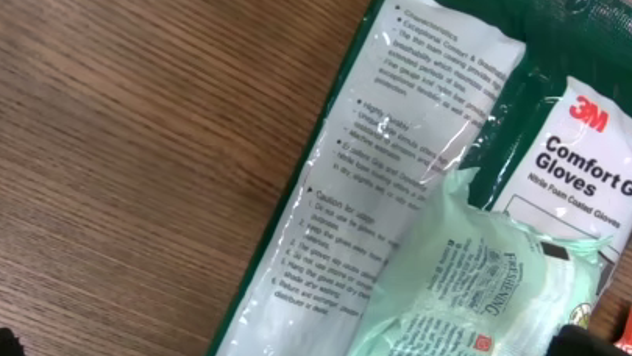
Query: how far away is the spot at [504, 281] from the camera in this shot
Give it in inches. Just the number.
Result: 6.0
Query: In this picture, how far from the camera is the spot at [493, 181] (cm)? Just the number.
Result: 18.4
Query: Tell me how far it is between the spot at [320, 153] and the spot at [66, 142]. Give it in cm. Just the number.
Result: 8.7
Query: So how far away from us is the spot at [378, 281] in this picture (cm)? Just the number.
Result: 18.5
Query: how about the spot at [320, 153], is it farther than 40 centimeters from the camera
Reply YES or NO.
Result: NO
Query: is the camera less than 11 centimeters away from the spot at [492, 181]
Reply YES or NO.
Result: NO
